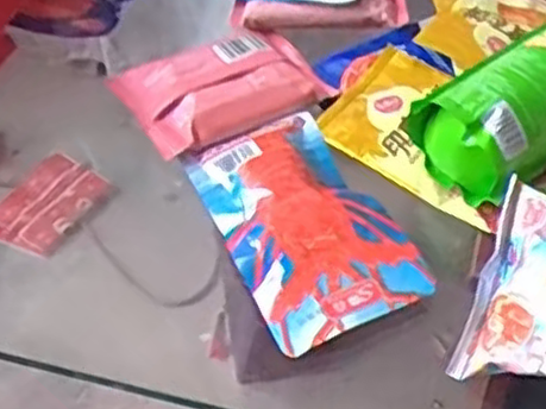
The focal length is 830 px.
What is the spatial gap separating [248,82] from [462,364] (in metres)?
0.26

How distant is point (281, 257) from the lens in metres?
0.49

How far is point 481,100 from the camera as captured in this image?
487mm

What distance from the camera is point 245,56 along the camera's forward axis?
0.61m

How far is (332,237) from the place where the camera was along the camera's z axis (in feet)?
1.63

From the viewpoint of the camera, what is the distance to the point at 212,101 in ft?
1.91

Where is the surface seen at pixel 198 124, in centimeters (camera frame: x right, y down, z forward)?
(-5.0, -5.4, 56.4)

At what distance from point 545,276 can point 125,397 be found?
2.146ft

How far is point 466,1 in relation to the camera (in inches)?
24.69

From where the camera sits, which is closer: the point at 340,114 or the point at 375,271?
the point at 375,271

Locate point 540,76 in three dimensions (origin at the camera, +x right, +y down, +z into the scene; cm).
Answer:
(16.5, -7.9, 51.0)

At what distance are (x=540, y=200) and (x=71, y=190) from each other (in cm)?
82.4

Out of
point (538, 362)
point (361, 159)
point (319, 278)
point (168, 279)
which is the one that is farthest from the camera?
point (168, 279)

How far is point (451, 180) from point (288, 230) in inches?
4.41

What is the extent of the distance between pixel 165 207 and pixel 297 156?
632 millimetres

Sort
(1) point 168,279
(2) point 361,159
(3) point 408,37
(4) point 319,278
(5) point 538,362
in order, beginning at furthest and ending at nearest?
(1) point 168,279, (3) point 408,37, (2) point 361,159, (4) point 319,278, (5) point 538,362

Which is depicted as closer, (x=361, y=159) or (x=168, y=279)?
(x=361, y=159)

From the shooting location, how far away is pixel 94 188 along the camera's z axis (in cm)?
118.4

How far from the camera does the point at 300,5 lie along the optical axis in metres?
0.64

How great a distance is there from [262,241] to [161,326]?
27.48 inches

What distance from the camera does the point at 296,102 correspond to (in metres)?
0.59

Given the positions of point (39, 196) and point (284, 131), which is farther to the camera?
point (39, 196)

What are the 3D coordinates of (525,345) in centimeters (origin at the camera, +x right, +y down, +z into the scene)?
(13.0, 7.3, 42.3)
